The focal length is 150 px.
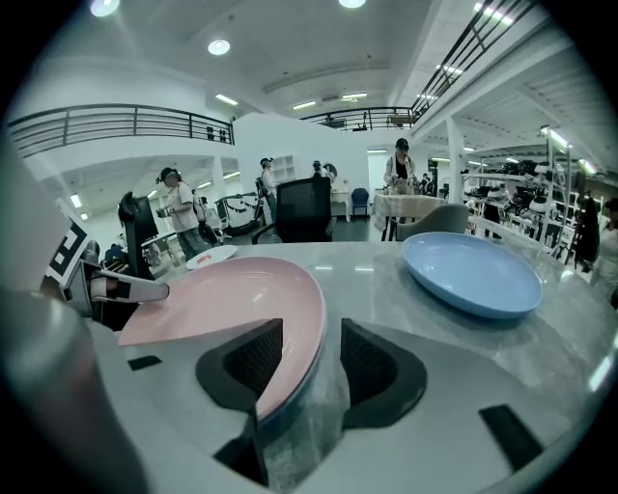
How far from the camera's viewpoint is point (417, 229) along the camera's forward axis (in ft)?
2.24

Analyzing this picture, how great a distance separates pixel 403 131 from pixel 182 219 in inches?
236.19

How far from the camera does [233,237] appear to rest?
3.53 m

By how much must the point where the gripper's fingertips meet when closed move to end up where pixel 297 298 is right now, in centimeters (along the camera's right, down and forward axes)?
(-0.5, -0.3, 3.6)

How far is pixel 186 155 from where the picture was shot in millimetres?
2567

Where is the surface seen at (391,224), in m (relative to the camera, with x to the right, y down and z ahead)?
(0.572, -0.175, 0.945)

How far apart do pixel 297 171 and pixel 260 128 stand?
1.74m

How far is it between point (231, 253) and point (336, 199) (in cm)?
340.6

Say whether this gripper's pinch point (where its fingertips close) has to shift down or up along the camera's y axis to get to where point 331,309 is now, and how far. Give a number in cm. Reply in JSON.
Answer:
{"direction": "down", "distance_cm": 2.2}

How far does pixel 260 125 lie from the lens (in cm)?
328.4

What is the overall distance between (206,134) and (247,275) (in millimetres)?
5274

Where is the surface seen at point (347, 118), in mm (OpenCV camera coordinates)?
(1265, -4499, 3946)

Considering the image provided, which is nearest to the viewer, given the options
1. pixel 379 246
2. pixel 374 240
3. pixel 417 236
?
pixel 417 236

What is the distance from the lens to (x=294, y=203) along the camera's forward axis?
1157 millimetres

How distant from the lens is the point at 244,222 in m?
3.72

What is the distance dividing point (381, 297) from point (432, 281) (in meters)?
0.07

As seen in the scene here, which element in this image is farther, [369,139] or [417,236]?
[369,139]

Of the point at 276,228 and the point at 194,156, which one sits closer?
the point at 276,228

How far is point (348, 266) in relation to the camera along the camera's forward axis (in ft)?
0.85

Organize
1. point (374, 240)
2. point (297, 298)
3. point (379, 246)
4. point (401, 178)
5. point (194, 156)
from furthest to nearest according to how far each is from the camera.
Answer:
point (194, 156), point (374, 240), point (401, 178), point (379, 246), point (297, 298)

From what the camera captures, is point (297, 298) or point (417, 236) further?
point (417, 236)

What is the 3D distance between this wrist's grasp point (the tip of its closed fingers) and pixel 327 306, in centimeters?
8.3

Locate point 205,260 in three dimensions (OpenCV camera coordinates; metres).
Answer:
(-0.299, 0.031, 0.364)

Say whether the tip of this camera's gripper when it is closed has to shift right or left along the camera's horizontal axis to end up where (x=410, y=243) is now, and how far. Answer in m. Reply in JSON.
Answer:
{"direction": "right", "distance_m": 0.196}

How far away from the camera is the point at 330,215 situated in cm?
107.7

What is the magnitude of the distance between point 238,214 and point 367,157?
3.54 meters

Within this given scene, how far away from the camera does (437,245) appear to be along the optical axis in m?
0.25
